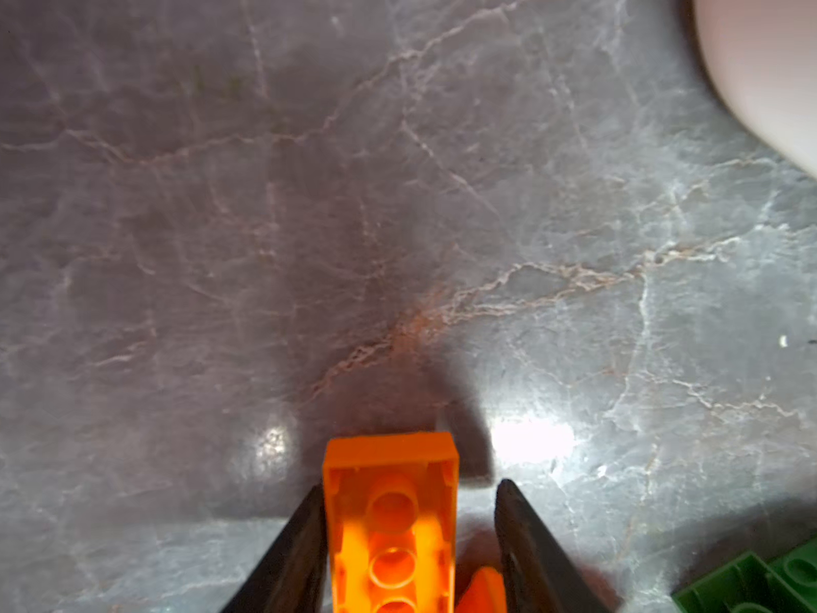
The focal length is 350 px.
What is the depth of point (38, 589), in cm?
9.5
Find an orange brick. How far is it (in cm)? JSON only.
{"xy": [388, 477], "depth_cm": 8.1}
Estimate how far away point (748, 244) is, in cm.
9.3
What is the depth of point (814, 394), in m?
0.107
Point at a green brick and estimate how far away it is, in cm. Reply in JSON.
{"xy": [742, 588], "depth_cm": 11.7}
